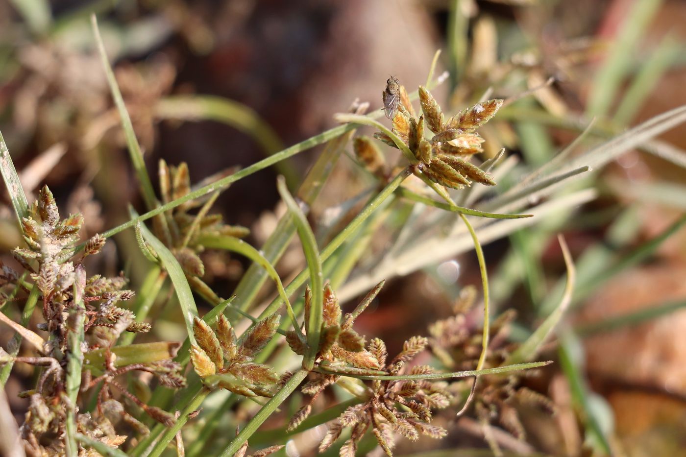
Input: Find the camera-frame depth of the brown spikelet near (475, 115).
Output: ~75 mm
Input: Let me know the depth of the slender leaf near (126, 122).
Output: ~88 mm
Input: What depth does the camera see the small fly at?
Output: ~75 mm
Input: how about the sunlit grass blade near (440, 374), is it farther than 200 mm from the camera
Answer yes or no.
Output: No
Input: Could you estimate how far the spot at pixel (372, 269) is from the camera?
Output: ~103 mm
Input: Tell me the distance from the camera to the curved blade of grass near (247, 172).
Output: ~80 mm
